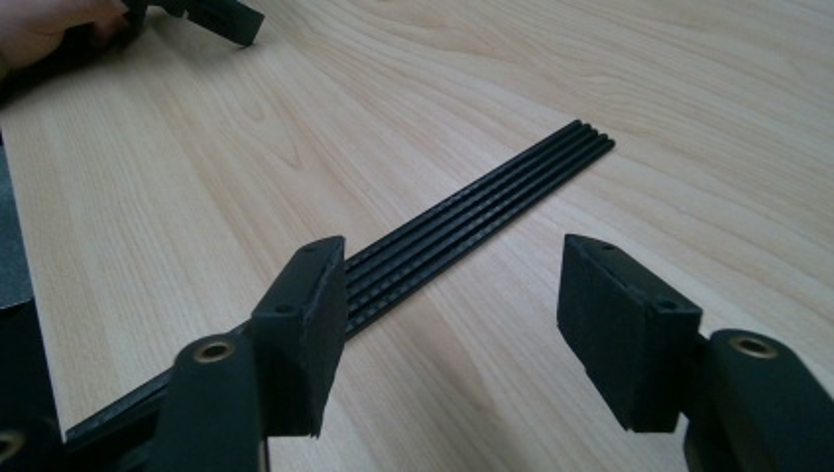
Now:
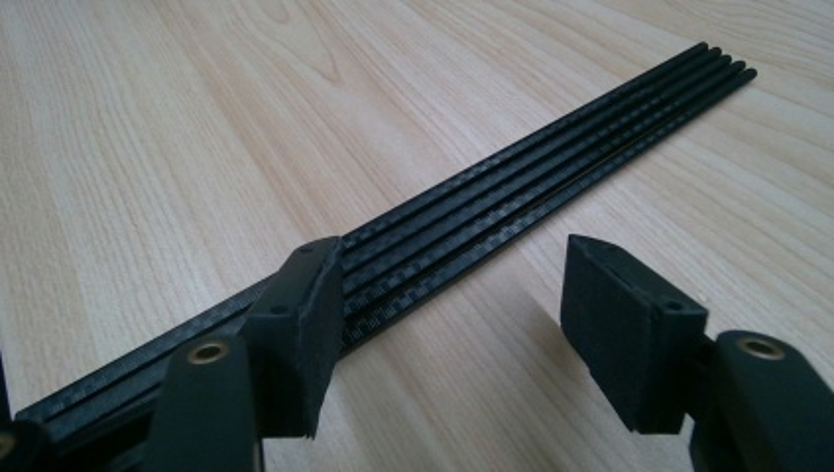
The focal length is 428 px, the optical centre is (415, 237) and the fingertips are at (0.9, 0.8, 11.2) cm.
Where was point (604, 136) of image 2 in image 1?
[498, 198]
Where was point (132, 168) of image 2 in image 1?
[144, 246]
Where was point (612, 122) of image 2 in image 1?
[506, 187]
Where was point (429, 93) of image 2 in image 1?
[367, 172]
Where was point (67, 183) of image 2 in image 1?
[97, 261]
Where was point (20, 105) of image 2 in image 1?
[61, 200]
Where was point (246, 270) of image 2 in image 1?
[227, 320]
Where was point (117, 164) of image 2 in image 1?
[133, 243]
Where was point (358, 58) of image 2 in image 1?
[315, 146]
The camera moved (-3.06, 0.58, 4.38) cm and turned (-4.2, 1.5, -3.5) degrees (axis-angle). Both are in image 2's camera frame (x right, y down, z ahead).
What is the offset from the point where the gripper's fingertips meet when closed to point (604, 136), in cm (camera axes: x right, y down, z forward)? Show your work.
In image 1: (498, 198)
Lens distortion: small
Corrected for the turn = (498, 198) rotated by (4.2, -1.5, 3.5) degrees = (490, 171)
Shift in x = 490 - 604 = -114 px
Pixels from centre = 490 - 415 = 75 px
Depth = (focal length × move right - pixels from centre × move ahead) / shift = (428 × (-3.06) - 75 × 4.38) / (-114) = (-1309.68 - 328.5) / (-114) = -1638.18 / (-114) = 14.4 cm
Right of the camera = (x - centre x) × depth / focal length = (604 - 415) × 14.4 / 428 = 6.4 cm
Down from the camera = (y - centre y) × depth / focal length = (136 - 237) × 14.4 / 428 = -3.4 cm
From the fingertips = (right, down, depth) - fingertips = (6.4, -3.4, 14.4) - (0.9, 0.8, 11.2) = (5.5, -4.2, 3.2) cm
Between the fingers? no
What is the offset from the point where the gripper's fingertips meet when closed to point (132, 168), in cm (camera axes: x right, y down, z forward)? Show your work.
In image 1: (144, 246)
Lens distortion: small
Corrected for the turn = (144, 246) rotated by (4.2, -1.5, 3.5) degrees = (128, 197)
Shift in y = 197 - 168 = 29 px
Pixels from centre = 197 - 237 = -40 px
Depth = (focal length × move down - pixels from centre × move ahead) / shift = (428 × 0.58 - (-40) × 4.38) / 29 = (248.24 - (-175.2)) / 29 = 423.44 / 29 = 14.6 cm
Right of the camera = (x - centre x) × depth / focal length = (132 - 415) × 14.6 / 428 = -9.7 cm
Down from the camera = (y - centre y) × depth / focal length = (168 - 237) × 14.6 / 428 = -2.4 cm
From the fingertips = (right, down, depth) - fingertips = (-9.7, -2.4, 14.6) - (0.9, 0.8, 11.2) = (-10.6, -3.2, 3.4) cm
Between the fingers? no
